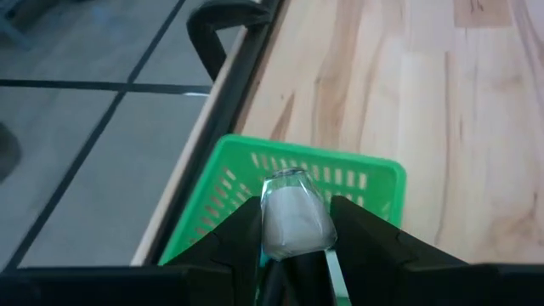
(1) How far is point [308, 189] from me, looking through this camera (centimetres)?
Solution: 10.1
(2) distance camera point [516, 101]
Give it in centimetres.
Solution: 20.6
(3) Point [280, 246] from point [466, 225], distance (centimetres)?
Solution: 14.8
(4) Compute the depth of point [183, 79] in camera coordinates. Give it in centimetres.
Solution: 174.0
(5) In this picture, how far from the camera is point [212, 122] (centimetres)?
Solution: 26.2
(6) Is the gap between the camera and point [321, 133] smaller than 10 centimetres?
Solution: No
